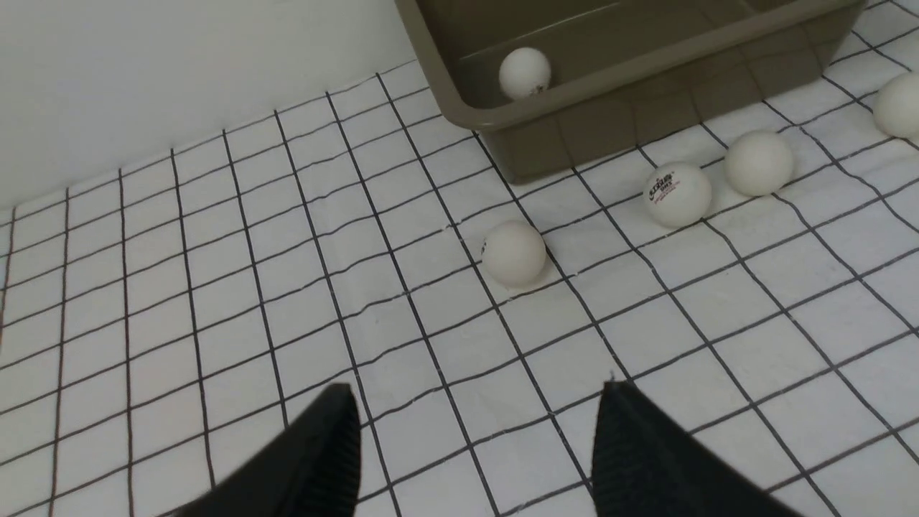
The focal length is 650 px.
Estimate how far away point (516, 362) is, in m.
0.38
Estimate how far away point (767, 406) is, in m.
0.34
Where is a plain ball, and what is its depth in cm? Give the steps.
Location: (515, 246)
Opposite edges: (484, 239), (543, 268)
Apparent span = √((543 - 484)² + (268 - 239)²) = 66 px
Real span ≈ 4.0 cm
Depth = focal length × real span / apparent span = 650 × 4.0 / 66 = 39.4 cm
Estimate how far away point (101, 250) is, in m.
0.50
